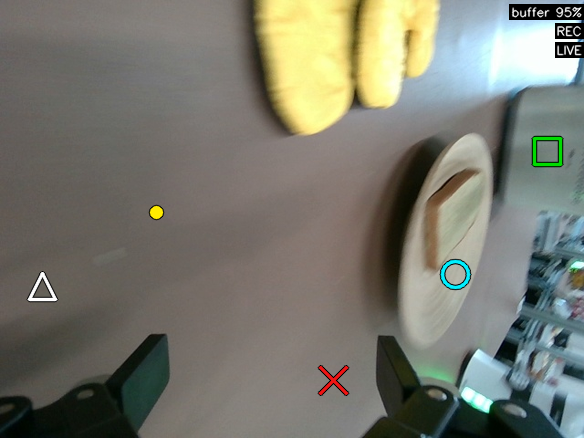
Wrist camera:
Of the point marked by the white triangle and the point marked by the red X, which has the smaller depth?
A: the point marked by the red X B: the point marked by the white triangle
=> B
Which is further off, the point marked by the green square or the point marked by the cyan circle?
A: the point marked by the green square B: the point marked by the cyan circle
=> A
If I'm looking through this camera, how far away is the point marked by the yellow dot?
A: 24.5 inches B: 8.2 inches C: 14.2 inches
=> B
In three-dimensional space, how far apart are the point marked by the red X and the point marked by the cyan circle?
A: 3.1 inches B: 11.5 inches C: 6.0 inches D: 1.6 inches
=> B
